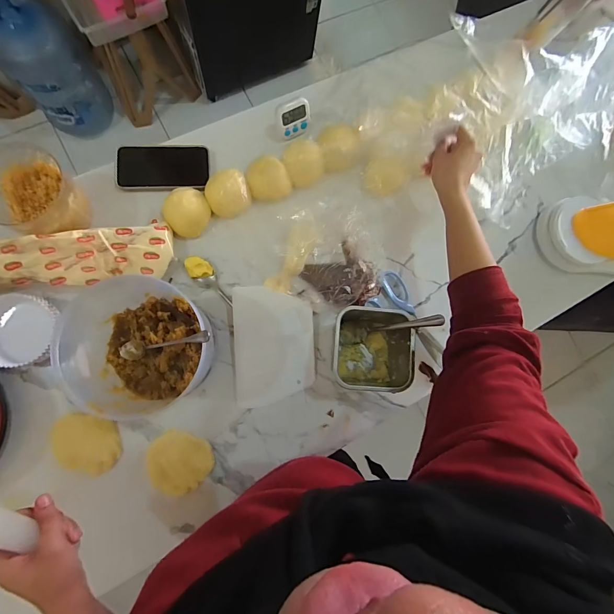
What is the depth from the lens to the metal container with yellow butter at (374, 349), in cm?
51.5
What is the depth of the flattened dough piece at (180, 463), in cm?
49.3
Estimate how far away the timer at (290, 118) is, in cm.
57.0
